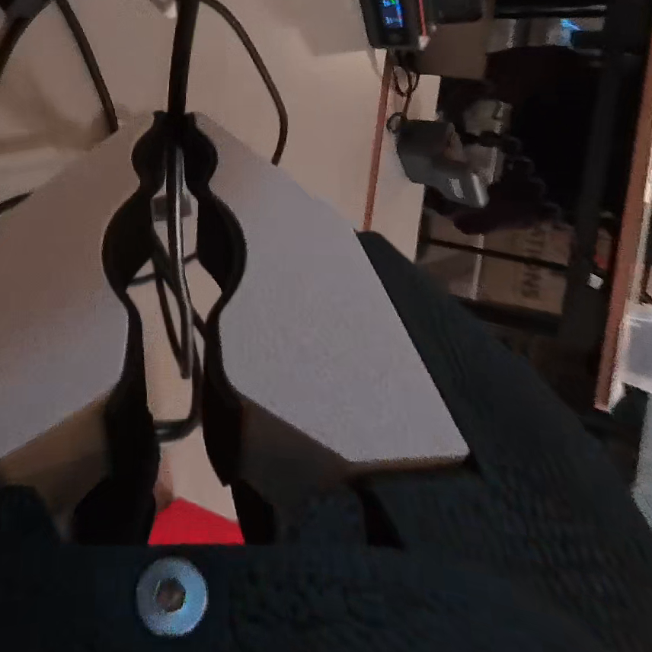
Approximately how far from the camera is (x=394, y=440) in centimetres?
7.5

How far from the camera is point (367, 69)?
1.912ft

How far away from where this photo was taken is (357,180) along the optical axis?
2.040 feet

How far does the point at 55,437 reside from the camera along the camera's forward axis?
0.067 m

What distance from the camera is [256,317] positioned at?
0.274ft

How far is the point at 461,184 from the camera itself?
0.683 m

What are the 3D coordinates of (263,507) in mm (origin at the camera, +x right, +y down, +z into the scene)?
(-48, 114, 455)

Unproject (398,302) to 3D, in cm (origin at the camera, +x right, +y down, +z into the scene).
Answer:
(0.9, -0.4, 9.0)

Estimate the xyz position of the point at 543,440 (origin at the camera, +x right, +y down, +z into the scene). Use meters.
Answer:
(0.022, 0.010, 0.078)

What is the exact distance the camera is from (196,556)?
58mm

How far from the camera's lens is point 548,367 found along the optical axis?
417.5 centimetres

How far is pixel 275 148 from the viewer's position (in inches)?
18.65
